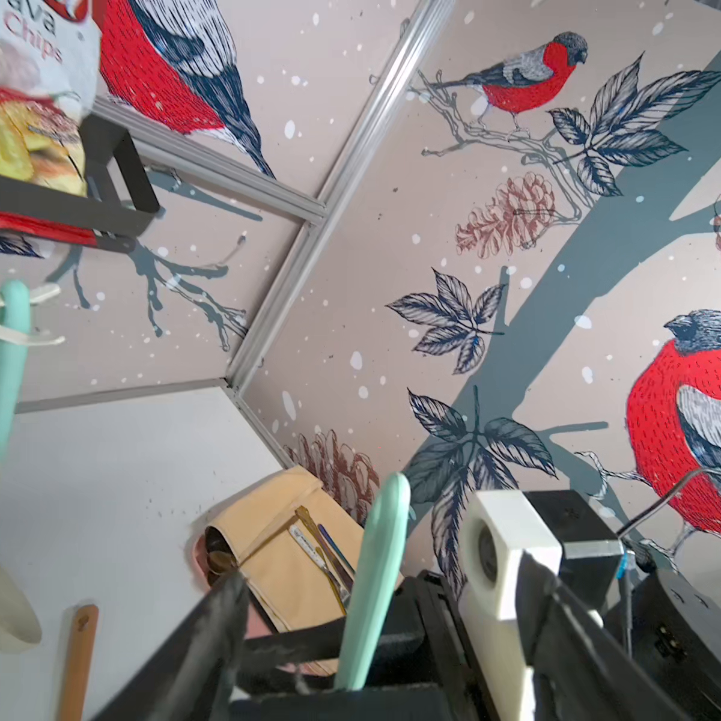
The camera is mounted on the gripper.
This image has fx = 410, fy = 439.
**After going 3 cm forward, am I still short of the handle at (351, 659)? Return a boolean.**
False

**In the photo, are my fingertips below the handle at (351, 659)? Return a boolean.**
False

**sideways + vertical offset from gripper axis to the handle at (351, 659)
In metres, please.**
left by 0.011; down by 0.063

